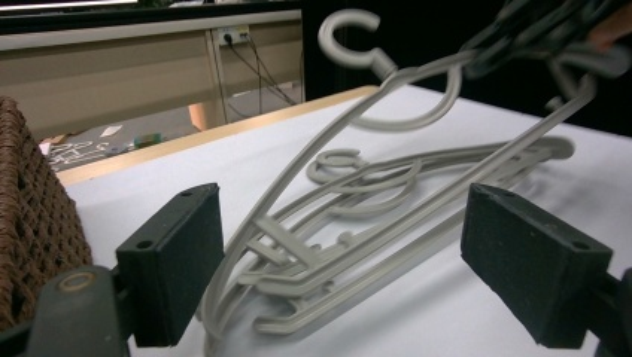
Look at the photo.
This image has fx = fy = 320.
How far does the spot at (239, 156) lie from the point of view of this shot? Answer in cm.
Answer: 43.2 centimeters.
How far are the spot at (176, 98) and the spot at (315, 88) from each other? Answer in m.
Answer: 0.711 meters.
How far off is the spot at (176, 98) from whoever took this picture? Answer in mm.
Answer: 1644 millimeters.
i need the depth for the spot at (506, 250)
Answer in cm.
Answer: 8.2 centimeters.
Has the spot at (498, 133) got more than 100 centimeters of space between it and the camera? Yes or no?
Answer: No.
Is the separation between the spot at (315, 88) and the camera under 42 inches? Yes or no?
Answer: No.
